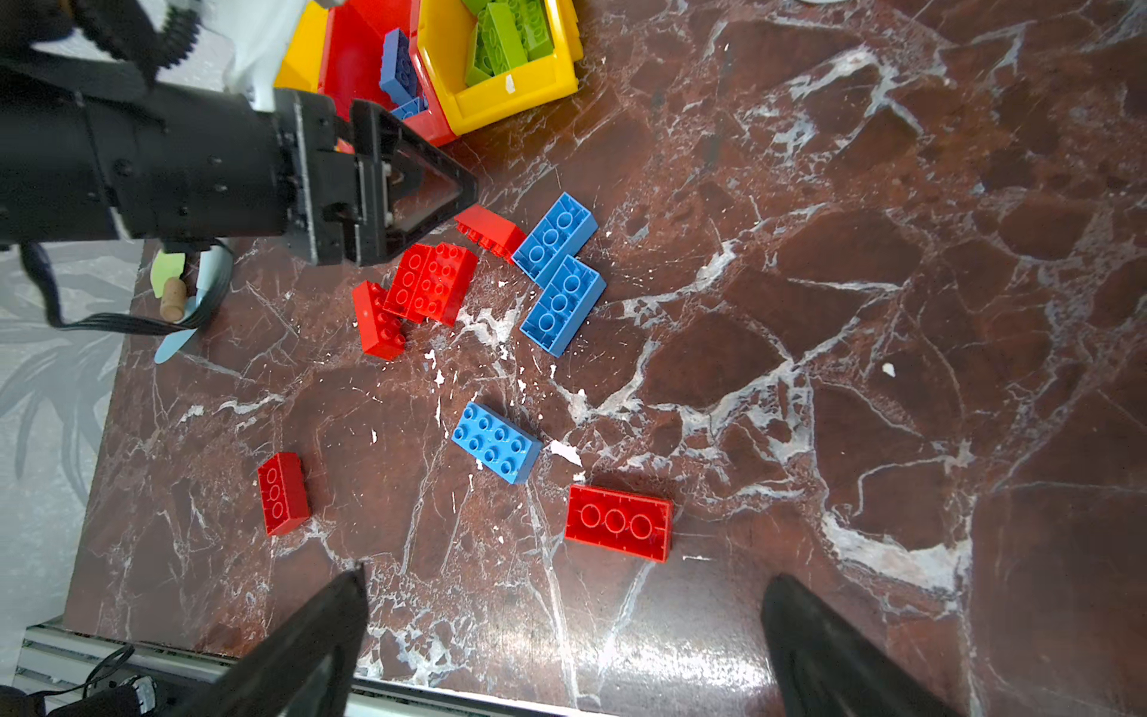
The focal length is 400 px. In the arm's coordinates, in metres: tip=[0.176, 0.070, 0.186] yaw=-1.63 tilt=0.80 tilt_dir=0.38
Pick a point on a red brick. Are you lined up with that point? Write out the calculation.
Red brick: at (618, 522)
Going straight down, the gripper lands at: (670, 519)
Offset right in the image ≈ -0.032 m
Offset up in the image ≈ -0.003 m
Image right, in the arm's axes = (cos(yaw), sin(yaw)) = (cos(-1.63), sin(-1.63)) = (-0.059, -0.998)
Image up, in the arm's axes = (-sin(yaw), cos(yaw)) = (0.998, -0.059)
Move = offset right · image right + offset up · image up = -0.032 · (-0.059, -0.998) + (-0.003) · (0.998, -0.059) = (-0.001, 0.032) m
Goal = tip + move = (0.176, 0.070) + (-0.001, 0.032) = (0.175, 0.102) m
Length of the move = √((-0.001)² + 0.032²) = 0.032 m
Lined up (within 0.02 m)? 0.032 ≥ 0.02, so no
